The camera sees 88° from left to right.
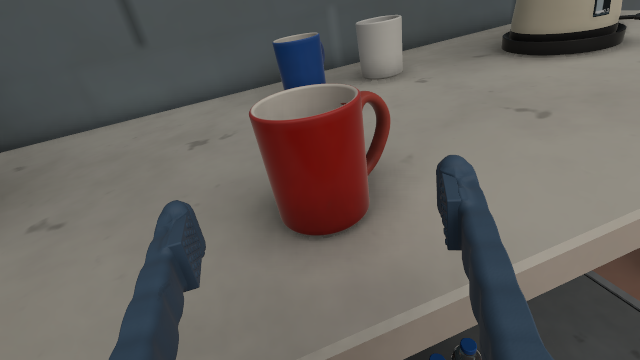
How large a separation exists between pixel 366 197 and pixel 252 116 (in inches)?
4.13

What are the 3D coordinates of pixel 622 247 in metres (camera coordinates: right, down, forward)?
(0.210, 0.047, 0.229)

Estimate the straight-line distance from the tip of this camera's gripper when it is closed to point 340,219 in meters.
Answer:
0.07

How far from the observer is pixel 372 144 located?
0.29m

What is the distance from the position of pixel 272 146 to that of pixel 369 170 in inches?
3.96

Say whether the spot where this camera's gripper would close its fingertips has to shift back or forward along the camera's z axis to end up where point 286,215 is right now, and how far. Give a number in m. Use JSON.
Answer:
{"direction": "forward", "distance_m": 0.076}

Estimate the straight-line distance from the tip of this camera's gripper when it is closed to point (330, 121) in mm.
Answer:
57

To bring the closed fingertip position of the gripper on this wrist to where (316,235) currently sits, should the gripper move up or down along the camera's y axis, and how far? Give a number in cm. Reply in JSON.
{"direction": "down", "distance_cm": 2.9}

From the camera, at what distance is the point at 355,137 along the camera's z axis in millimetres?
223

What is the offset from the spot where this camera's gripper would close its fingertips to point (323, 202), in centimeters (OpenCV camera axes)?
(0.5, 0.3, 5.6)

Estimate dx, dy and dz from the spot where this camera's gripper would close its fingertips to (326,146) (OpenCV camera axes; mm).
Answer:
(6, -34, 35)

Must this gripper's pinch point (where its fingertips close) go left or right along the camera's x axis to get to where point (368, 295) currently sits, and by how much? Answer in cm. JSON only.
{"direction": "right", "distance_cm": 3.1}

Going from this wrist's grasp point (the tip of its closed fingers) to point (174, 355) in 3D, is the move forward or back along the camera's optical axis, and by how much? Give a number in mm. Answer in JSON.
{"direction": "back", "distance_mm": 66}

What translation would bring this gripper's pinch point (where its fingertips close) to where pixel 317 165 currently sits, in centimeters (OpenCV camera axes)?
(0.1, -2.2, 4.0)

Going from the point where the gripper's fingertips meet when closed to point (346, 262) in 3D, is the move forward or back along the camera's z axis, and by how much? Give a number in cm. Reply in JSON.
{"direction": "forward", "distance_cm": 4.8}

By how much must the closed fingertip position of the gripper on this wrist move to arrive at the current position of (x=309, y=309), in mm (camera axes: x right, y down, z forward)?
(-4, 64, 20)

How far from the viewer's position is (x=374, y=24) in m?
0.55

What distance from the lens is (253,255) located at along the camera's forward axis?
24.6 centimetres

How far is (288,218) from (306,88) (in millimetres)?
105

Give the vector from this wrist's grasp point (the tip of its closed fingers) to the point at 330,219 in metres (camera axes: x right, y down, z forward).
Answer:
(0.010, 0.016, 0.064)
